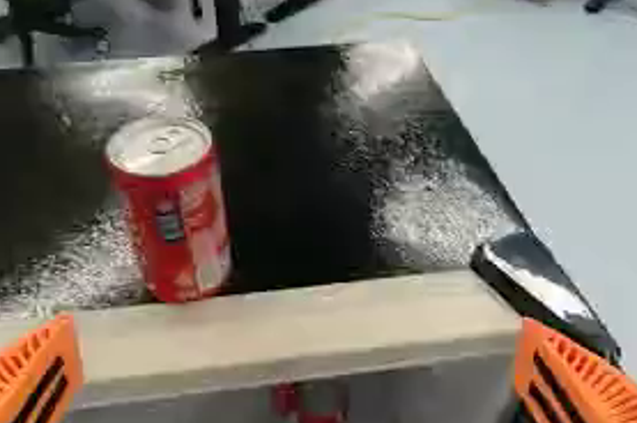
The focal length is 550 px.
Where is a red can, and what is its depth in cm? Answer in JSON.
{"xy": [162, 157], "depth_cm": 28.5}
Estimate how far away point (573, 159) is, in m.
1.806
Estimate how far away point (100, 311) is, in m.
0.335
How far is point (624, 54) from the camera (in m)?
2.361
